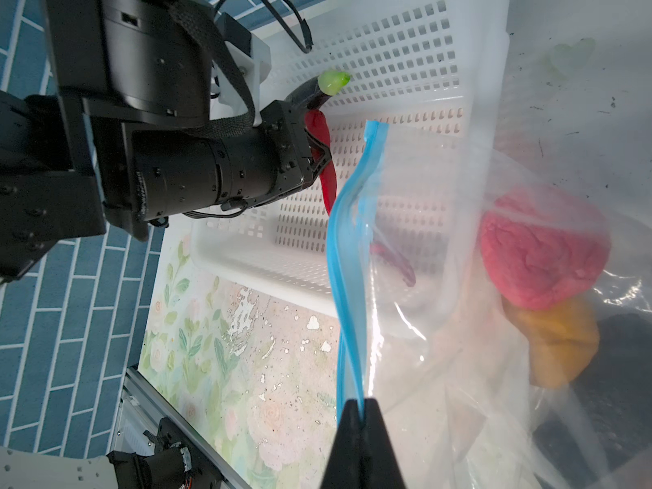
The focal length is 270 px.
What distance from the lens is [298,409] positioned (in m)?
0.376

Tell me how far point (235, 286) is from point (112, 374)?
44.5 centimetres

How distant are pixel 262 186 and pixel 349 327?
158 mm

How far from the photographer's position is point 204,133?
181mm

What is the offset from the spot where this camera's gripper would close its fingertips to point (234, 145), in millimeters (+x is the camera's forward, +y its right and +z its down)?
(116, -73, -119)

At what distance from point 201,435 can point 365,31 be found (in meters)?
0.612

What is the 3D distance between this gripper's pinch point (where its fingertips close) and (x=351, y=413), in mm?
11

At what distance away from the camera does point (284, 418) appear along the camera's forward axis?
389 millimetres

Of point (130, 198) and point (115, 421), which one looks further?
point (115, 421)

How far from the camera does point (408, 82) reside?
304 millimetres

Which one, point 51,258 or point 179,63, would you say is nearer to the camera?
point 179,63

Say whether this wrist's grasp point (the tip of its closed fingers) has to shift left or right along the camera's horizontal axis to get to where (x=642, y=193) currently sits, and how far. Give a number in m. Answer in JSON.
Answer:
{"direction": "right", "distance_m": 0.241}

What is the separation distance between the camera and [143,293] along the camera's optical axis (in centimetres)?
71.9

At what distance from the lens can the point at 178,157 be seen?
0.178m

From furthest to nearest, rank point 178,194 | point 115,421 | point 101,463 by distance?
point 115,421 > point 101,463 > point 178,194

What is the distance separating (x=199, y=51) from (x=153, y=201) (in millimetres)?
80

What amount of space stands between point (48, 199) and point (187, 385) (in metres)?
0.506

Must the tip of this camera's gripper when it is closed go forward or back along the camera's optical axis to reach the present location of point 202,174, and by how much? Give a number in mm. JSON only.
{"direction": "forward", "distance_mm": 98}

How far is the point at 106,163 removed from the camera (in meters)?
0.160

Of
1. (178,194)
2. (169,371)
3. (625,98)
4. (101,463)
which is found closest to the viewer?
(178,194)

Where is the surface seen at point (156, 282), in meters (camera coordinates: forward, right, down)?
(0.682, -0.383, 0.083)

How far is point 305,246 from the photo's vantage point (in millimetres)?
406

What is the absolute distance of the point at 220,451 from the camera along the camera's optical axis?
1.522ft

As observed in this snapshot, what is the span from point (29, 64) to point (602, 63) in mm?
823

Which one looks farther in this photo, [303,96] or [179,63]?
[303,96]

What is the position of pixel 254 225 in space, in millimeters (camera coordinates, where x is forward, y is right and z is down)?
(443, -106, -25)

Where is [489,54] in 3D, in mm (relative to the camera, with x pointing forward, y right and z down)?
(189, 117, -126)
